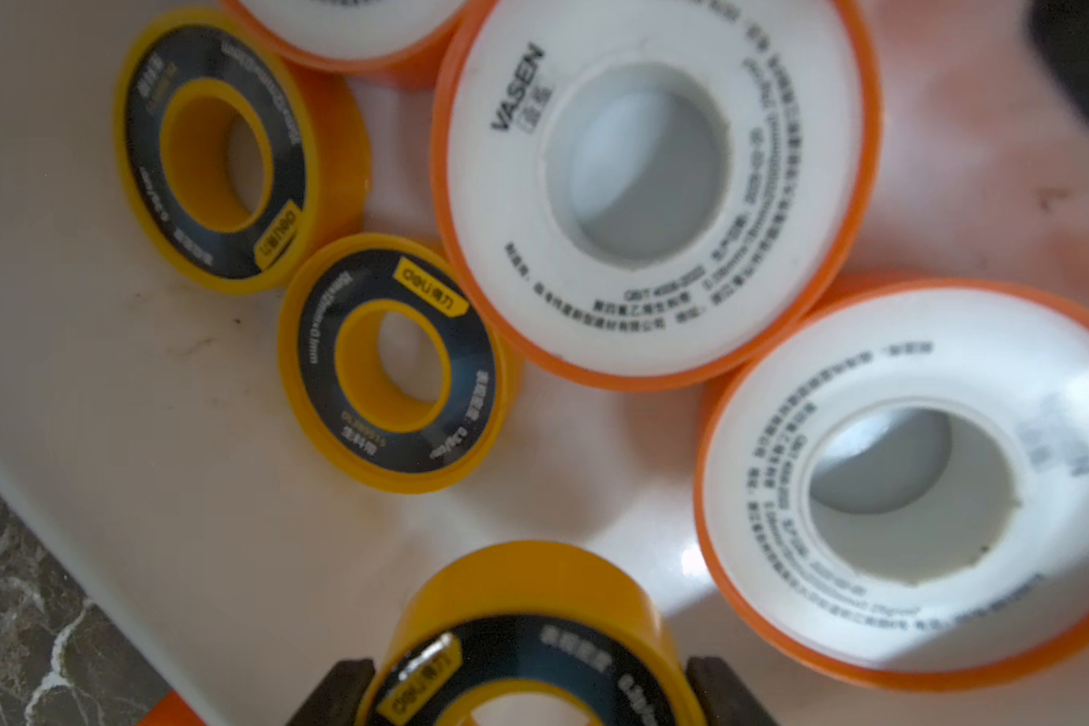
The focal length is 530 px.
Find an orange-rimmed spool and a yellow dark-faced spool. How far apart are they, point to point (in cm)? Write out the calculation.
Orange-rimmed spool: at (604, 59), depth ≈ 8.6 cm
Yellow dark-faced spool: at (529, 618), depth ≈ 7.5 cm
Offset across the image ≈ 8.1 cm
Depth offset = 8.6 - 7.5 = 1.1 cm
Straight-line distance = sqrt(offset across the image^2 + depth offset^2) = sqrt(8.1^2 + 1.1^2) = 8.2 cm
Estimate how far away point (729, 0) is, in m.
0.08
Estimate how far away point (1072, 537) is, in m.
0.09
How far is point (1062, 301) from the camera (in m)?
0.08
